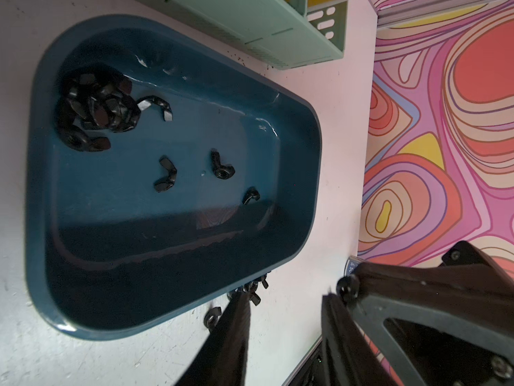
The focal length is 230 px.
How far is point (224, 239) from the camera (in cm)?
25.8
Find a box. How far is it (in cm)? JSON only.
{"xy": [40, 194], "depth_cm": 9.6}
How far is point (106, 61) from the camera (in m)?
0.147
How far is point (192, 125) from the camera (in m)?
0.213
